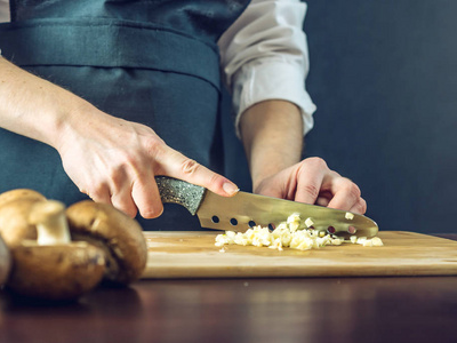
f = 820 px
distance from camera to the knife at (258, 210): 87cm
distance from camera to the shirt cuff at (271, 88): 113cm
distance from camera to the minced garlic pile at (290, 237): 79cm
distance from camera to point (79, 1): 98cm
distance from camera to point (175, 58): 99cm
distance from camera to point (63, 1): 98cm
